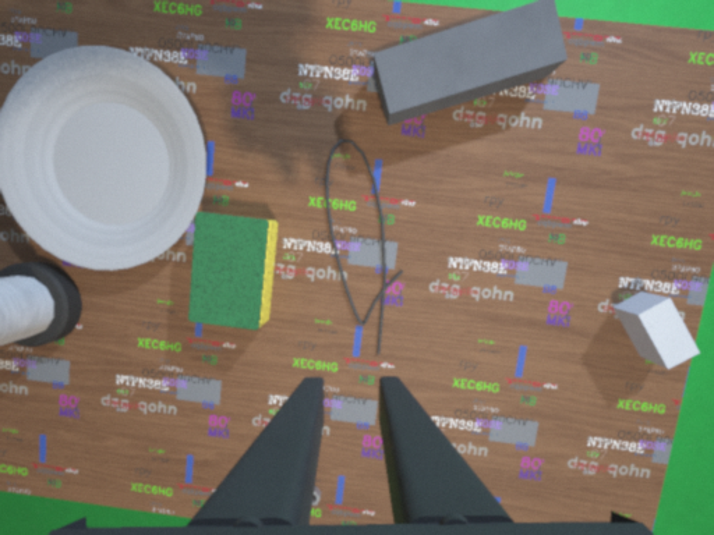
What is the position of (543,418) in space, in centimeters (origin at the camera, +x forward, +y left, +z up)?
(36.7, -19.9, -16.2)

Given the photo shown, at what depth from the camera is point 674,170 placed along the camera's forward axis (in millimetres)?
336

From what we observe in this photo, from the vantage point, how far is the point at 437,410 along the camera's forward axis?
37.1cm

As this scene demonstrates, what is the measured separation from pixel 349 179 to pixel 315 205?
0.044 m

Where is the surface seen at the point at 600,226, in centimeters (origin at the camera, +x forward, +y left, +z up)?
(34.4, -24.4, 4.1)

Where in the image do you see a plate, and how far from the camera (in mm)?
(101,158), 355 mm

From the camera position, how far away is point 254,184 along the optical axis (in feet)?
1.164

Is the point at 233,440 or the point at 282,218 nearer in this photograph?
the point at 282,218

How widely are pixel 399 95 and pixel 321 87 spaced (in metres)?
0.086

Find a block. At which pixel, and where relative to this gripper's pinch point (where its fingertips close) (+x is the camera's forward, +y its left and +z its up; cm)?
[470, 61], offset (17.6, -10.1, 22.8)

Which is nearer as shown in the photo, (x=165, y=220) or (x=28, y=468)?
(x=165, y=220)

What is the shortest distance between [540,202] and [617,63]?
0.146 m

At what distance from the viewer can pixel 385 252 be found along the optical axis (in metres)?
0.356

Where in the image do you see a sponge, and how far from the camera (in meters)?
(232,270), 0.327 meters

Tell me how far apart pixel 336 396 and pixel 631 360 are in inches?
12.21

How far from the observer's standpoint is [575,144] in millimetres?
337

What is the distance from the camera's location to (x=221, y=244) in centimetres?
32.5

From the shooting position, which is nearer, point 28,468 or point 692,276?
point 692,276

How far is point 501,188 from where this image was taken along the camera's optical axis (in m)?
0.344

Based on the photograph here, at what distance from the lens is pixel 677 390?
358 millimetres
